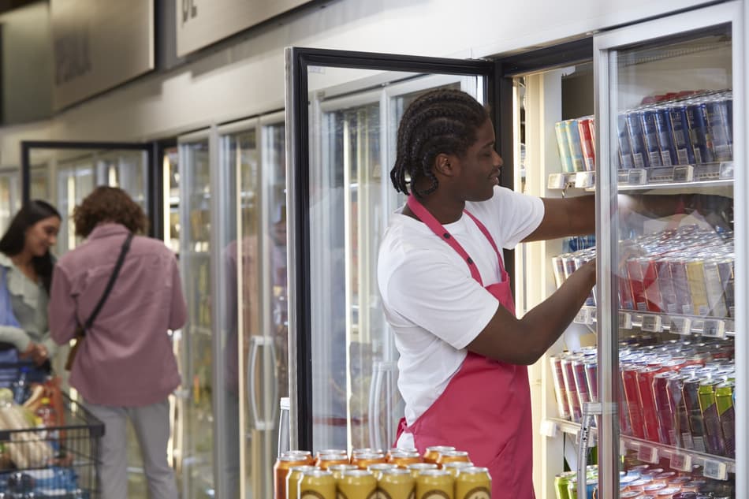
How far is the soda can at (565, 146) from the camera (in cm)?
339.8
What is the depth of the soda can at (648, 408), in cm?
287.1
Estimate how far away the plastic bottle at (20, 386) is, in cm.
523.8
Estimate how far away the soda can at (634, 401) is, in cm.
288.7
